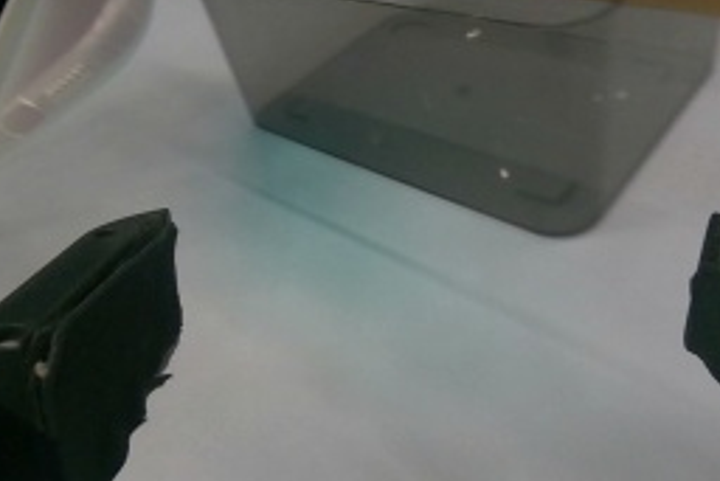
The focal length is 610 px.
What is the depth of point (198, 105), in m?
0.419
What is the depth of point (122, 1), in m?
0.132
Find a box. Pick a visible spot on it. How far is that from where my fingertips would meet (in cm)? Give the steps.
Where the fingertips would meet: pixel (418, 245), depth ~ 11.2 cm
Box: pixel (465, 21), depth ~ 21.4 cm
Ahead = object depth - fingertip depth = 21.4 - 11.2 = 10.2 cm
Right of the fingertips ~ 2.5 cm
Down from the fingertips ~ -7.3 cm
Distance = sqrt(ahead**2 + right**2 + down**2) = sqrt(10.2**2 + 2.5**2 + (-7.3)**2) = 12.8 cm
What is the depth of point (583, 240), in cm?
25.7
